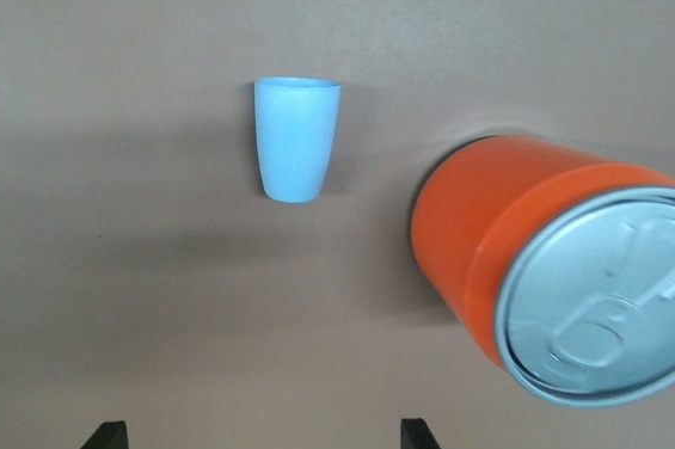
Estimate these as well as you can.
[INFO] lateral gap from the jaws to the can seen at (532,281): right: 17 centimetres
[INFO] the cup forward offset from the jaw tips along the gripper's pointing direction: 25 centimetres
